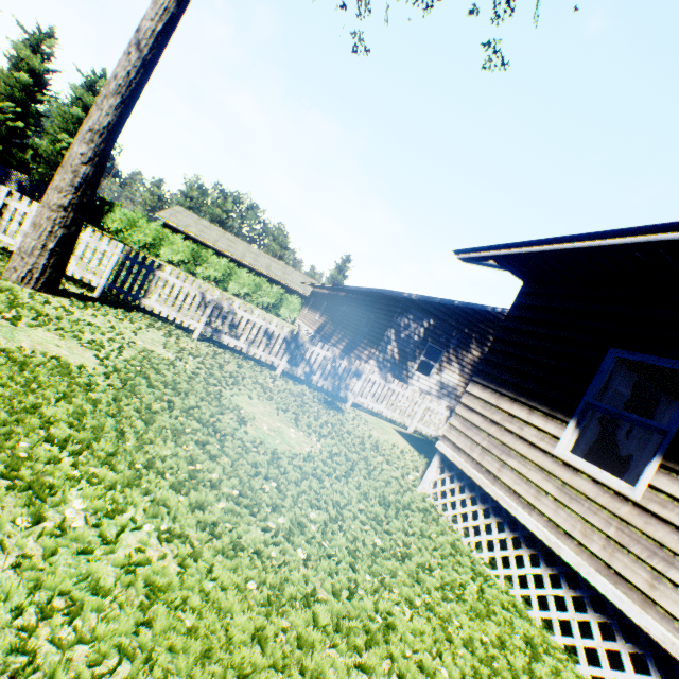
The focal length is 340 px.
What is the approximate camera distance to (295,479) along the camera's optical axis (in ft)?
14.5

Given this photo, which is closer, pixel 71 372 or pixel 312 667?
pixel 312 667

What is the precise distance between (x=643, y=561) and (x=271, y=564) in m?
3.64

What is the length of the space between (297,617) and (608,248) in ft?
15.7

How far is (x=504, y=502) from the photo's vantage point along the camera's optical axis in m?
4.77

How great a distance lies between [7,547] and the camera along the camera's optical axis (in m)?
1.96

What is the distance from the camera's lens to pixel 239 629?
85.4 inches

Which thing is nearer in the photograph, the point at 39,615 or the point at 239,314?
the point at 39,615

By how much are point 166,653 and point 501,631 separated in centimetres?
329

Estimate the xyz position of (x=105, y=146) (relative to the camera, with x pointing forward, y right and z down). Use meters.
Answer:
(6.59, -4.54, -3.74)

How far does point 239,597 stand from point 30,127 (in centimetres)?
3302

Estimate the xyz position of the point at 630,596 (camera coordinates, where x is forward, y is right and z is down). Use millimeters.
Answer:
(3334, 2860, 2527)

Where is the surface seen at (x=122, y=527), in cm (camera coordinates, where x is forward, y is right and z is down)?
(246, -157, 136)

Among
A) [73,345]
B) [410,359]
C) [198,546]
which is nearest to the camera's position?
[198,546]

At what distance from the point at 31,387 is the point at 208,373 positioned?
3.46 meters

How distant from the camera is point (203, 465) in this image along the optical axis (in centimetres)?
366

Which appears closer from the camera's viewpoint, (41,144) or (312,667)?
(312,667)

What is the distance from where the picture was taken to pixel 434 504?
610 cm

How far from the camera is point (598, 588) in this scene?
11.4 feet

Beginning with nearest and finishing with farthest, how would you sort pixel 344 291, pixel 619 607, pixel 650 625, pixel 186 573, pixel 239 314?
pixel 186 573 → pixel 650 625 → pixel 619 607 → pixel 239 314 → pixel 344 291

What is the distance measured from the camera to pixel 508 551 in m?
4.62

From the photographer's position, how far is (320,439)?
6520mm

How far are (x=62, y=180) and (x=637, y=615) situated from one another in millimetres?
10235
